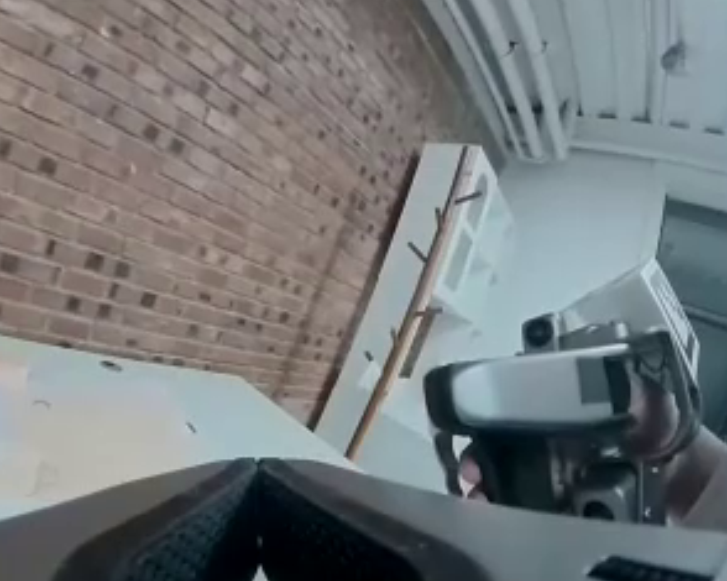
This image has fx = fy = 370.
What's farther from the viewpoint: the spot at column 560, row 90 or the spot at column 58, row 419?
The spot at column 560, row 90.
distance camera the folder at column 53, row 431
About 41.9 cm.
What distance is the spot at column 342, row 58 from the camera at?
About 124.2 cm.
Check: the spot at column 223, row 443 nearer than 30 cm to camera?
No.
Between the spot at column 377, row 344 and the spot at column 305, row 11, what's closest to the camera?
The spot at column 305, row 11.
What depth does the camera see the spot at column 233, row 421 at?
About 80.4 cm.
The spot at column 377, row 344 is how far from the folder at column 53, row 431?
About 128.3 cm.
